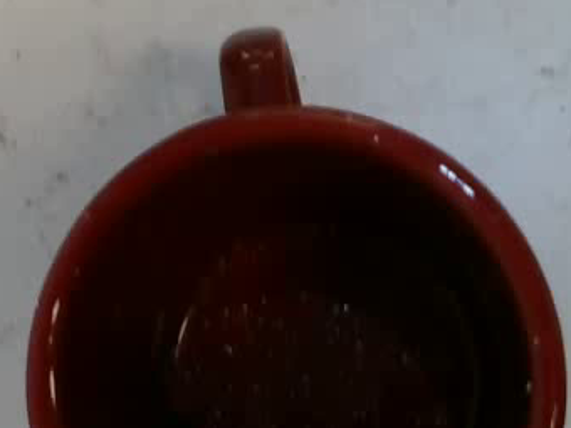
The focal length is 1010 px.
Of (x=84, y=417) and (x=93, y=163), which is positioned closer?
(x=84, y=417)

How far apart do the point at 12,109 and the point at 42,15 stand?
2.9 centimetres

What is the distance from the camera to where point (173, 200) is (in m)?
0.213

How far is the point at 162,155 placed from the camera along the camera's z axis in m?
0.201

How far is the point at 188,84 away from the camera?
28.5cm

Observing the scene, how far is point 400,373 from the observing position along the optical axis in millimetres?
246

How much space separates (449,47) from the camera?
0.909ft

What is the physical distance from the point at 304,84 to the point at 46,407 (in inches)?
5.01

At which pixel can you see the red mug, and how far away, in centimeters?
(298, 348), 25.3 centimeters

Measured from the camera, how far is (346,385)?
24.7 cm

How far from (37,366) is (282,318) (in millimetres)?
80

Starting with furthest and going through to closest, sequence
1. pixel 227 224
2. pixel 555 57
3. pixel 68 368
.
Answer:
pixel 555 57 → pixel 227 224 → pixel 68 368

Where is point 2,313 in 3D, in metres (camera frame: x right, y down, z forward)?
(-0.080, 0.028, 0.282)

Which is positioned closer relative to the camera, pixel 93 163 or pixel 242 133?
pixel 242 133

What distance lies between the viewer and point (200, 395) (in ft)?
0.827

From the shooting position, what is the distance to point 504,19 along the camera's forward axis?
0.276m

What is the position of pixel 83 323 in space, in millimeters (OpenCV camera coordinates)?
(-41, 22, 203)
